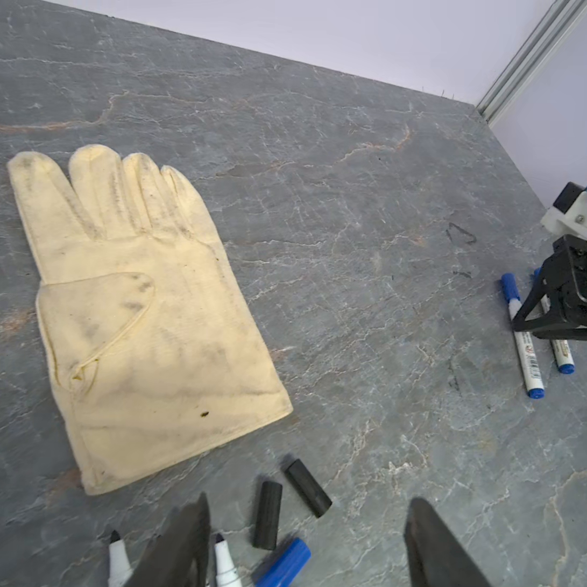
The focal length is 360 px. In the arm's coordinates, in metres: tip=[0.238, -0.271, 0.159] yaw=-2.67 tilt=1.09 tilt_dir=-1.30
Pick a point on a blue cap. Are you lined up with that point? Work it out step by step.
Blue cap: at (272, 584)
Spot straight below the gripper: (203, 554)
Gap right in the picture ~ 0.037 m
Gap up in the picture ~ -0.013 m
Picture right, in the arm's axes = (cos(yaw), sin(yaw)) = (cos(-2.67), sin(-2.67)) = (-0.891, -0.454)
Picture up, in the arm's axes = (-sin(yaw), cos(yaw)) = (0.454, -0.891)
Move = gap right * picture right + gap up * picture up = 0.037 * (-0.891, -0.454) + (-0.013) * (0.454, -0.891) = (-0.039, -0.005) m
Target = tip + move = (0.238, -0.271) + (-0.039, -0.005) = (0.199, -0.276) m
Distance to move = sqrt((-0.039)**2 + (-0.005)**2) = 0.039 m
Lined up (within 0.02 m)? 0.039 >= 0.02, so no
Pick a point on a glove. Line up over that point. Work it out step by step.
Glove: at (164, 380)
Spot straight below the gripper: (203, 554)
Gap right in the picture ~ -0.039 m
Gap up in the picture ~ 0.091 m
Picture right, in the arm's axes = (cos(yaw), sin(yaw)) = (cos(-2.67), sin(-2.67)) = (-0.891, -0.454)
Picture up, in the arm's axes = (-sin(yaw), cos(yaw)) = (0.454, -0.891)
Move = gap right * picture right + gap up * picture up = -0.039 * (-0.891, -0.454) + 0.091 * (0.454, -0.891) = (0.076, -0.063) m
Target = tip + move = (0.238, -0.271) + (0.076, -0.063) = (0.314, -0.334) m
Distance to move = sqrt(0.076**2 + (-0.063)**2) = 0.099 m
Lined up to begin with (within 0.02 m)? 0.099 >= 0.02, so no
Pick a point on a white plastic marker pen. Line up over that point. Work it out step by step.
White plastic marker pen: at (523, 339)
Spot straight below the gripper: (203, 554)
Gap right in the picture ~ 0.310 m
Gap up in the picture ~ 0.185 m
Picture right, in the arm's axes = (cos(yaw), sin(yaw)) = (cos(-2.67), sin(-2.67)) = (-0.891, -0.454)
Picture up, in the arm's axes = (-sin(yaw), cos(yaw)) = (0.454, -0.891)
Move = gap right * picture right + gap up * picture up = 0.310 * (-0.891, -0.454) + 0.185 * (0.454, -0.891) = (-0.192, -0.306) m
Target = tip + move = (0.238, -0.271) + (-0.192, -0.306) = (0.046, -0.577) m
Distance to move = sqrt((-0.192)**2 + (-0.306)**2) = 0.361 m
Lined up to begin with (within 0.02 m)? 0.361 >= 0.02, so no
